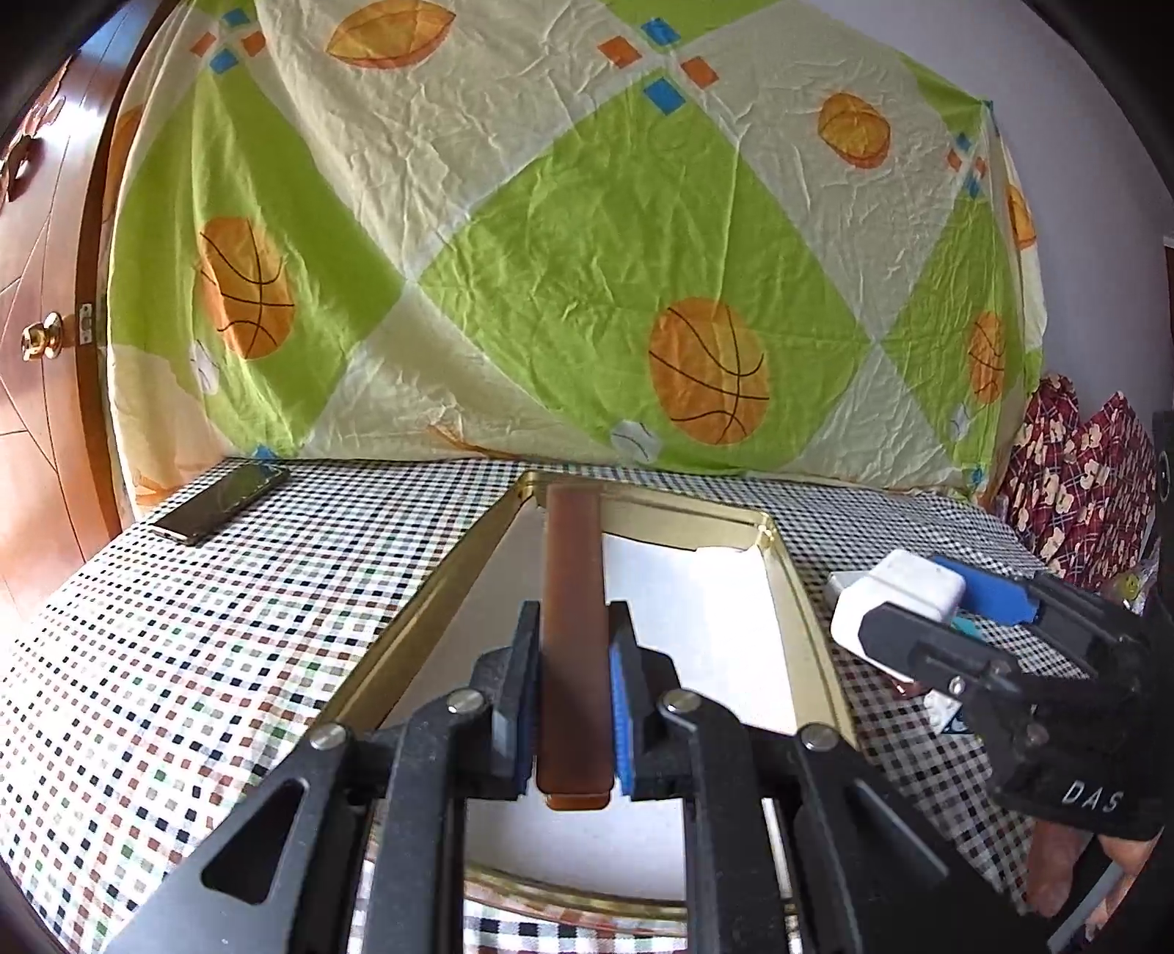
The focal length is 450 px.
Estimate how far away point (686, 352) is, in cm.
43.4
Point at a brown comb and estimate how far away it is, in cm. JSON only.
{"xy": [573, 588], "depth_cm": 11.1}
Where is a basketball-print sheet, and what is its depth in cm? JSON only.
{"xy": [588, 221], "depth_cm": 36.6}
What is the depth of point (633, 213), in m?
0.366
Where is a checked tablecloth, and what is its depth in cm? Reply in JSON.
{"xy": [221, 661], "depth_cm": 18.1}
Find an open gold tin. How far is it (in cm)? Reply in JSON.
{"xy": [808, 610], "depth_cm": 21.2}
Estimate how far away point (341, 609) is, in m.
0.245
